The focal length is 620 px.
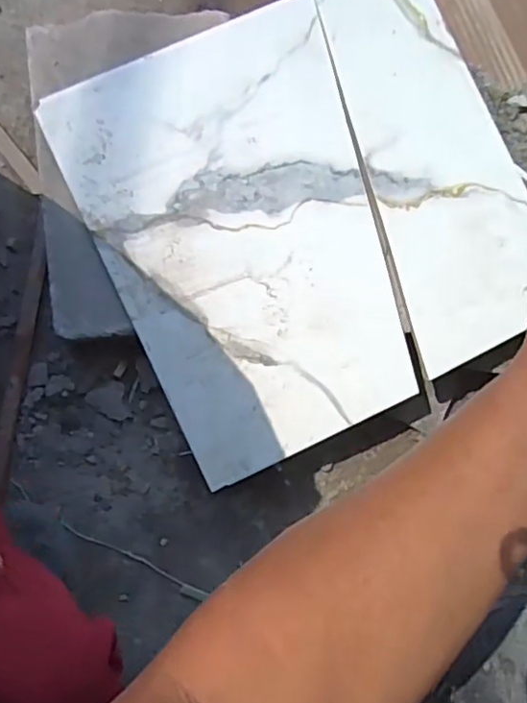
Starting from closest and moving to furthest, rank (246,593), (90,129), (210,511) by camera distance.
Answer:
(246,593) → (90,129) → (210,511)

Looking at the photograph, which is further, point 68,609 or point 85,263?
point 85,263

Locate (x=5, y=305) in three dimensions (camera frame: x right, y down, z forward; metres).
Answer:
(-0.261, -0.046, 0.622)

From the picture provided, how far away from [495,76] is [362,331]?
0.303 meters

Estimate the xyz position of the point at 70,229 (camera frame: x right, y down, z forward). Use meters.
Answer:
(-0.176, -0.112, 0.562)

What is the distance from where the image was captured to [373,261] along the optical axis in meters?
0.594

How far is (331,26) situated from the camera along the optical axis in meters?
0.586

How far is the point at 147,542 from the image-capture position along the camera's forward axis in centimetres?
61.8

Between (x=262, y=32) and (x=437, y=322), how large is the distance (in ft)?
1.057

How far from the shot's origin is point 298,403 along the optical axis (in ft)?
1.916

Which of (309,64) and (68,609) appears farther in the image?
(309,64)

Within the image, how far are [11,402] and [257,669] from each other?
0.444 meters

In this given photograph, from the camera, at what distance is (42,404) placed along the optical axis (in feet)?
2.024

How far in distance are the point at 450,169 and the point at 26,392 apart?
0.470 meters

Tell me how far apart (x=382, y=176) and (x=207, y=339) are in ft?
0.753

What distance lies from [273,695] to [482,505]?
0.395ft

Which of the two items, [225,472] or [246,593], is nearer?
[246,593]

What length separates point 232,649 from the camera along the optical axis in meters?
0.248

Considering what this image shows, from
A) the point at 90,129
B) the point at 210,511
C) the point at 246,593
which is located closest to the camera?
the point at 246,593

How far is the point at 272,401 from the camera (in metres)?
0.580

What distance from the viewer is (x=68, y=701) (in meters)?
0.229

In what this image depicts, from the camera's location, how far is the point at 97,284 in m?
0.568

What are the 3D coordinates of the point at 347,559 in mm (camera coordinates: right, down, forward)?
(36, 90, 267)
